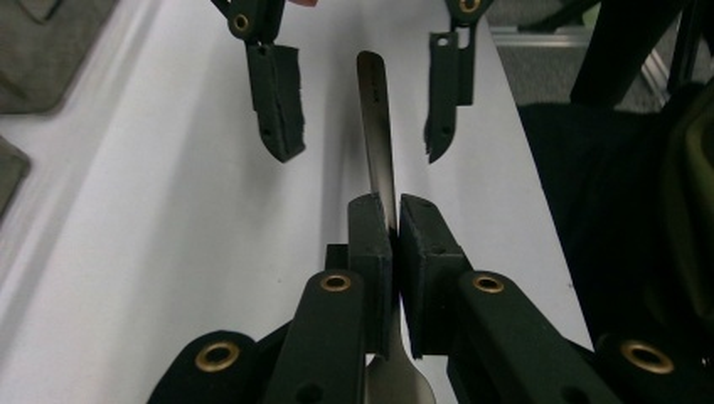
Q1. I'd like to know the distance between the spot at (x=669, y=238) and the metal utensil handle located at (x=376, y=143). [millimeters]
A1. about 235mm

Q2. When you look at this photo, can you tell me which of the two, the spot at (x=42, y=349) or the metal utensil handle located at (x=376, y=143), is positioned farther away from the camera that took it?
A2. the spot at (x=42, y=349)

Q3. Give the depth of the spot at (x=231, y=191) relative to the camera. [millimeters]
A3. about 185mm

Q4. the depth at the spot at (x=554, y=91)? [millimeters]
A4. about 976mm

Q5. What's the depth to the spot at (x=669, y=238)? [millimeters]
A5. about 234mm

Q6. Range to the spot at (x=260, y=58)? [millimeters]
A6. about 123mm

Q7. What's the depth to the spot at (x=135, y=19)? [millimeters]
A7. about 256mm

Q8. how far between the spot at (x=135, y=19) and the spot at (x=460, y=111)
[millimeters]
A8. about 234mm

